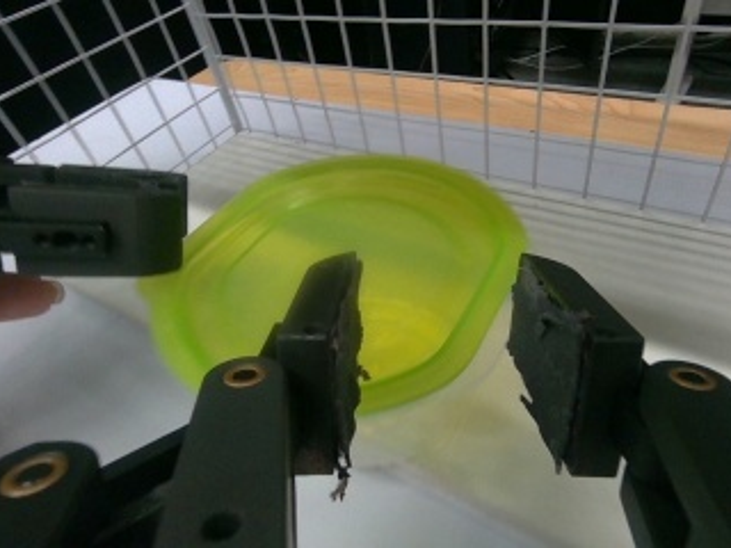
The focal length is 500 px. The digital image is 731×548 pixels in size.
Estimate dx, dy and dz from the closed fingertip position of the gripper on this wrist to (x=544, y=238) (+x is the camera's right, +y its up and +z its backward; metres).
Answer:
(0.067, 0.025, -0.109)

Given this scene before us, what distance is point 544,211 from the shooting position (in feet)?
0.766

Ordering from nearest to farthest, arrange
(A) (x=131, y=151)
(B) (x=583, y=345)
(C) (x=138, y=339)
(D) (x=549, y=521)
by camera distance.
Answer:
(B) (x=583, y=345) < (D) (x=549, y=521) < (C) (x=138, y=339) < (A) (x=131, y=151)

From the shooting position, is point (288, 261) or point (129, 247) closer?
point (129, 247)

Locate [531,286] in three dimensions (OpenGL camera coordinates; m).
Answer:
(0.032, -0.002, -0.095)

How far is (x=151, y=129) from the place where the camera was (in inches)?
16.27

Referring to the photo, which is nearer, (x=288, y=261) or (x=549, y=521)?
(x=549, y=521)

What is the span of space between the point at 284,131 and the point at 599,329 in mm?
309

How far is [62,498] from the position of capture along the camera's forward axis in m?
0.053

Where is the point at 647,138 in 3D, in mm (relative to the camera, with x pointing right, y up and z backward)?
(182, 88, -311)

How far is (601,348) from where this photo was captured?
7.2 cm

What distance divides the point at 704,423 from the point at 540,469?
4.03 inches

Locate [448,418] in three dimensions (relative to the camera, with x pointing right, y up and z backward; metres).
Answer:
(0.029, -0.050, -0.169)

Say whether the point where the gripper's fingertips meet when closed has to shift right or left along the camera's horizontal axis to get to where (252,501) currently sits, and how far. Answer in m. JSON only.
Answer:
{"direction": "left", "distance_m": 0.025}

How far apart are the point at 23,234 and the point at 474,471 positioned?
158 millimetres

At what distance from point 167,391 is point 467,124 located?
0.777ft

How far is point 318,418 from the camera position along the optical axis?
0.078 m

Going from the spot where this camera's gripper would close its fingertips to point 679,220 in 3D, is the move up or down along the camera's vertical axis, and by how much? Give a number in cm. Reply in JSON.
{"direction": "up", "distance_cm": 3.2}

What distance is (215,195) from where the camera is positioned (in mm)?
296

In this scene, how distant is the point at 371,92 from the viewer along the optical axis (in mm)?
397

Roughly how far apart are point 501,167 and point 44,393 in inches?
9.87

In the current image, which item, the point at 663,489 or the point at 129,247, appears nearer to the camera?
the point at 663,489

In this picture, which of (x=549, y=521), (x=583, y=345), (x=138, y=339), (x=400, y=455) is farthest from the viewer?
(x=138, y=339)

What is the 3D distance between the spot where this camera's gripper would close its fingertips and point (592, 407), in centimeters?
4.4

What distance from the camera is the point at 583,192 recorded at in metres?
0.236

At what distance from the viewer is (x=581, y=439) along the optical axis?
78 millimetres
